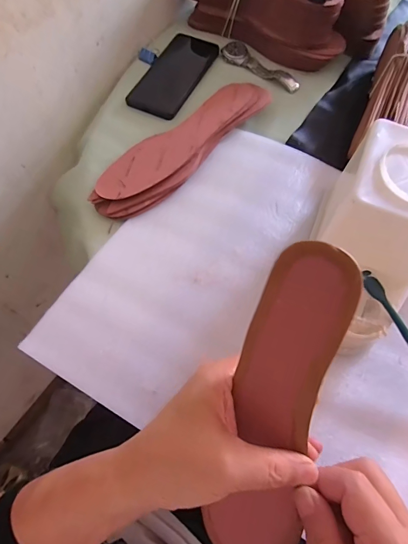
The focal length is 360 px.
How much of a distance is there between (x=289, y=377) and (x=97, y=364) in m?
0.191

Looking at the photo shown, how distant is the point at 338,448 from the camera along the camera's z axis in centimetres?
32.1

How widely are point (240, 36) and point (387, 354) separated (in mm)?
509

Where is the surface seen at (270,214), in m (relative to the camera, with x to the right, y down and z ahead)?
(0.077, -0.067, 0.421)

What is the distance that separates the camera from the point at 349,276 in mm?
208

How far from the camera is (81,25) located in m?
0.457

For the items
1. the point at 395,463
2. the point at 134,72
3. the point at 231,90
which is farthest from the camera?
the point at 134,72

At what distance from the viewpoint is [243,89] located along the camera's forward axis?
48.6 centimetres

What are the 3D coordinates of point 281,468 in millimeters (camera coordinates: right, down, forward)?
(48, 122, 224)

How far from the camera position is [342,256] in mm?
209

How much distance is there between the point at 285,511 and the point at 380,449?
0.111m

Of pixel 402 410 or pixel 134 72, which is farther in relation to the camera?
pixel 134 72

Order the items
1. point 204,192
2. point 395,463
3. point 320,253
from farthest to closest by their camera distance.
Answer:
point 204,192
point 395,463
point 320,253

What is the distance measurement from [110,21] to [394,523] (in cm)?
61.4

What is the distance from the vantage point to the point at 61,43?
1.465 feet

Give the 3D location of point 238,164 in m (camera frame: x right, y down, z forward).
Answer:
(0.043, -0.136, 0.455)

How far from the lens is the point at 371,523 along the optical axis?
0.209 meters

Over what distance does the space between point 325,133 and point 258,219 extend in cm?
17.6

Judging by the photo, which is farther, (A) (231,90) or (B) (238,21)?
(B) (238,21)

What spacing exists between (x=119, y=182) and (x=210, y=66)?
0.855 ft

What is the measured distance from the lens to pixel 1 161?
1.521ft

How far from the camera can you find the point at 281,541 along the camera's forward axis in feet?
0.854
